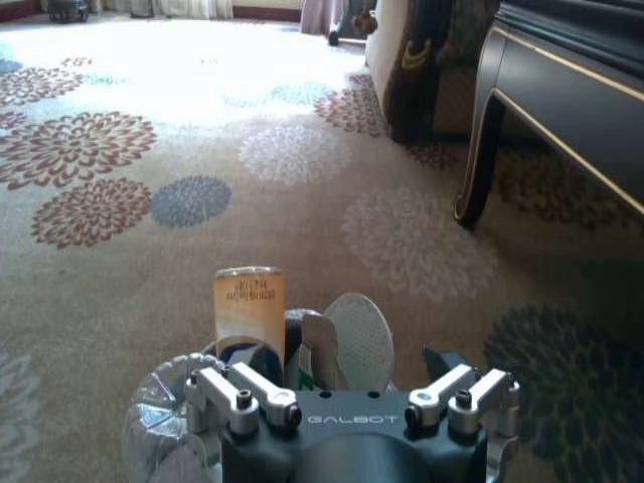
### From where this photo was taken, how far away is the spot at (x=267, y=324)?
The spot at (x=267, y=324) sits about 0.286 meters away.

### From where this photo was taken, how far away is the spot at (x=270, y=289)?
The spot at (x=270, y=289) sits about 0.292 meters away.

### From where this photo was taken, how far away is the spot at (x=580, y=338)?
The spot at (x=580, y=338) sits about 0.718 meters away.

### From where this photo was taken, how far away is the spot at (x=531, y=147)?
The spot at (x=531, y=147) sits about 1.433 meters away.

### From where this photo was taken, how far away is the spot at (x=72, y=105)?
The spot at (x=72, y=105) sits about 1.521 meters away.

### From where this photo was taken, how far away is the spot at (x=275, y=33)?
The spot at (x=275, y=33) sits about 2.910 meters away.

